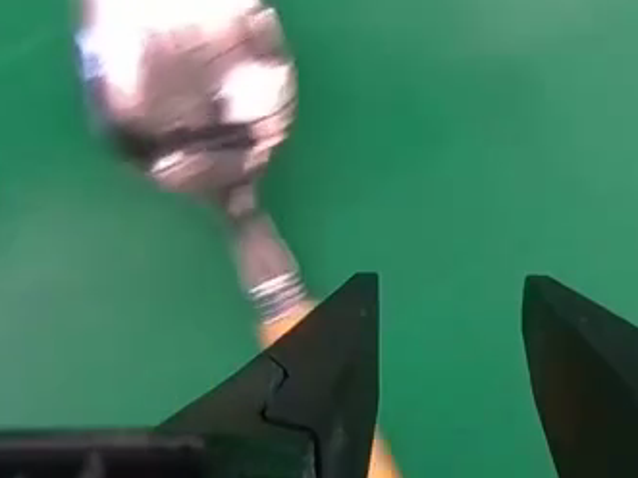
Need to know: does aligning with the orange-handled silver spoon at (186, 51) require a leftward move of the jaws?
yes
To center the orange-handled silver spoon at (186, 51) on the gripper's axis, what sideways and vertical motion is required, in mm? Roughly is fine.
50 millimetres to the left, 40 millimetres up
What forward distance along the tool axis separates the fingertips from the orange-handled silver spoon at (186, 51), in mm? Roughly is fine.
24 millimetres
